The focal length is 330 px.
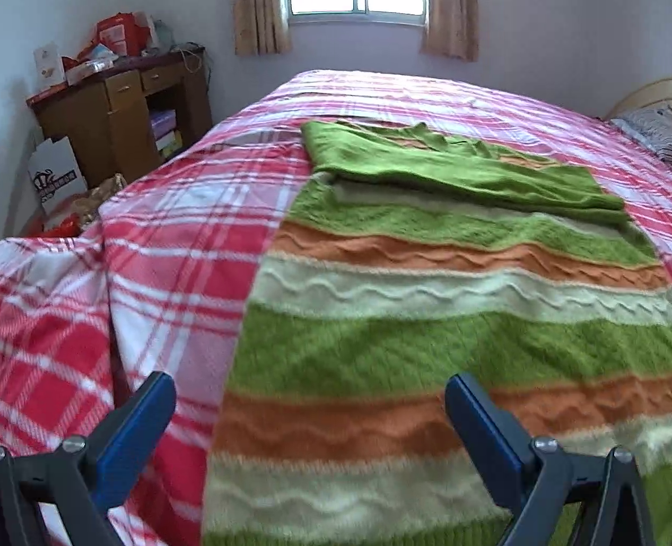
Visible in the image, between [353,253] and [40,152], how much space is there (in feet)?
5.873

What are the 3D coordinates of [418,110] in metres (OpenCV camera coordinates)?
(0.180, -0.341, 0.617)

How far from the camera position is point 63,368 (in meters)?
0.125

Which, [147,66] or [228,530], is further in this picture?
[147,66]

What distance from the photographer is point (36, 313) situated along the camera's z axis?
5.86 inches

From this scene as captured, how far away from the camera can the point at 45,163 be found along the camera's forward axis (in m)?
1.085

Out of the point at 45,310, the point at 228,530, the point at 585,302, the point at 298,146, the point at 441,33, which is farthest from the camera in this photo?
the point at 441,33

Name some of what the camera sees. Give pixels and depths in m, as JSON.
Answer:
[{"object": "red plaid bedspread", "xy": [147, 260], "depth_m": 0.205}, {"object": "wooden desk", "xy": [125, 117], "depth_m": 1.213}]

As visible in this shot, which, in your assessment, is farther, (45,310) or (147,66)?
(147,66)

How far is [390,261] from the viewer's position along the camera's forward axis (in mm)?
216

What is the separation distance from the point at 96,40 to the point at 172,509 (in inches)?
94.37

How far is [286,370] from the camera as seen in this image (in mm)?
153

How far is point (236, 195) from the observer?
0.273m

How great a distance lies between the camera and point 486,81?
1.826 meters

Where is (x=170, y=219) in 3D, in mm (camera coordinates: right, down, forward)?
(-138, -46, 247)

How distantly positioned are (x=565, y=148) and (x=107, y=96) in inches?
66.19

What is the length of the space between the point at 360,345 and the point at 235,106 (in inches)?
95.34

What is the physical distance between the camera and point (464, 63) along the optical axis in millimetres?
1783
